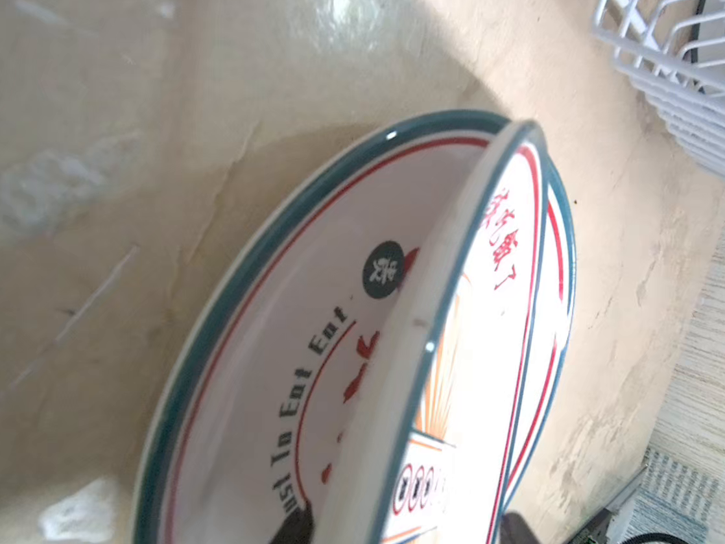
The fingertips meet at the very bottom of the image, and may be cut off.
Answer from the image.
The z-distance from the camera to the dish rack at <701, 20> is 11.3 inches.
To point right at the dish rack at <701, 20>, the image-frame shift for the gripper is up.
